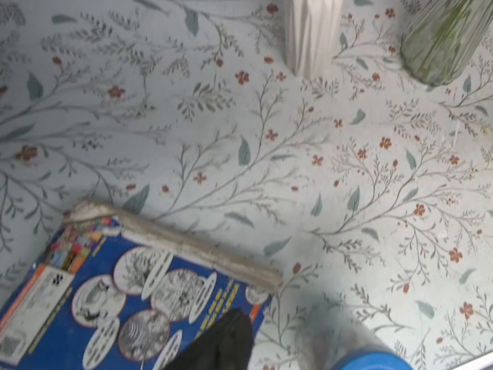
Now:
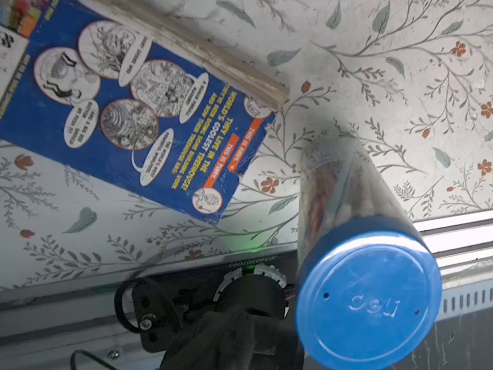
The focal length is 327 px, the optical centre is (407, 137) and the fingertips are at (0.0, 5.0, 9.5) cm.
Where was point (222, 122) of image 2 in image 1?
[225, 315]
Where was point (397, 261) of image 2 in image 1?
out of view
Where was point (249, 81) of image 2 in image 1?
[250, 272]
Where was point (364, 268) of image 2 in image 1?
out of view
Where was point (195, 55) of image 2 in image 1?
[207, 260]
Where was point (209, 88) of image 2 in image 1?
[216, 285]
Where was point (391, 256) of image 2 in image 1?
out of view
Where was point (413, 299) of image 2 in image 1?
out of view
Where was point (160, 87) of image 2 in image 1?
[175, 293]
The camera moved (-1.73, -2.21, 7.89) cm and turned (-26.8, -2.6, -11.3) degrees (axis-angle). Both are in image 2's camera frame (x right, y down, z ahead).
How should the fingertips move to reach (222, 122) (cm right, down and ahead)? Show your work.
In image 1: (225, 315)
Lens distortion: small
Without the rotation = (225, 315) rotated by (26.8, 2.6, 11.3) degrees = (248, 114)
Parallax in x = 248 - 222 = 26 px
Pixels from centre = 248 - 407 = -159 px
Depth = (focal length * move right - pixels from centre * move ahead) / parallax = (327 * (-1.73) - (-159) * 7.89) / 26 = (-565.71 - (-1254.51)) / 26 = 688.8 / 26 = 26.5 cm
Right of the camera = (x - centre x) * depth / focal length = (222 - 407) * 26.5 / 327 = -15.0 cm
Down from the camera = (y - centre y) * depth / focal length = (122 - 137) * 26.5 / 327 = -1.2 cm
From the fingertips = (right, down, depth) - fingertips = (-15.0, -1.2, 26.5) - (0.0, 5.0, 9.5) = (-15.0, -6.2, 17.0) cm
Between the fingers? no
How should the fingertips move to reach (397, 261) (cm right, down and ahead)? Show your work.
In image 1: out of view, so can't triangulate
Depth by eye ≈ 13.9 cm
Right of the camera ≈ -0.4 cm
Down from the camera ≈ 4.9 cm
From the fingertips = (right, down, depth) - fingertips = (-0.4, 4.9, 13.9) - (0.0, 5.0, 9.5) = (-0.4, -0.1, 4.4) cm
Between the fingers? no
